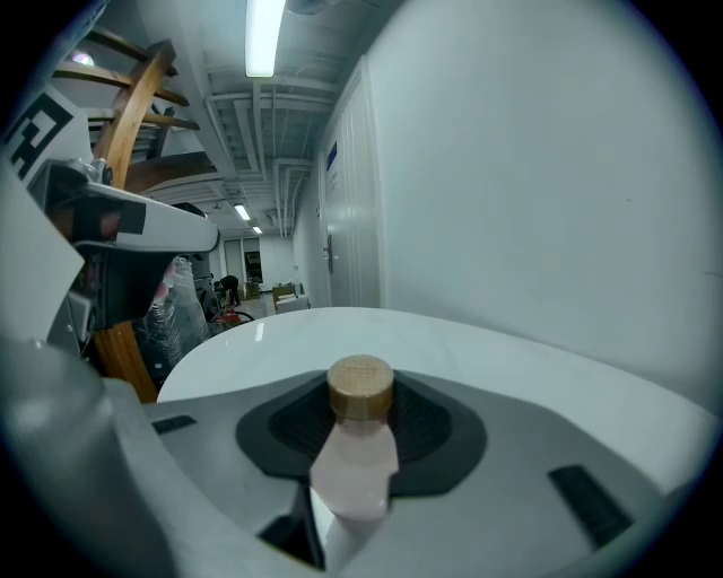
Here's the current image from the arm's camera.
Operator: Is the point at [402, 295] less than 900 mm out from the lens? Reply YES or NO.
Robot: YES.
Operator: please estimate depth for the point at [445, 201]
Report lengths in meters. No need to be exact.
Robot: 0.38
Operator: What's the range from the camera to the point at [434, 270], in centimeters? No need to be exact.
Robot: 45
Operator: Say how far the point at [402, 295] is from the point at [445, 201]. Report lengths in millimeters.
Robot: 339
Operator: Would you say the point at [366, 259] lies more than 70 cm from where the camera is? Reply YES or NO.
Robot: YES.
